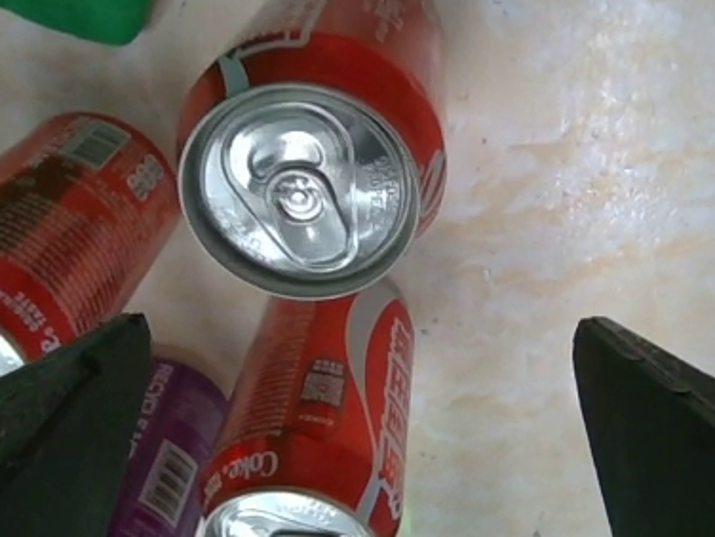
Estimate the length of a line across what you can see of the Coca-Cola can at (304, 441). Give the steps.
True span: about 6.0 cm
Opposite edges: (220, 435), (404, 449)
Span in pixels = sqrt((404 - 220)^2 + (449 - 435)^2) = 185 px
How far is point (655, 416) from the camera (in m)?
0.105
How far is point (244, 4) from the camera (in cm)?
26.1
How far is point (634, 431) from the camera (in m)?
0.112
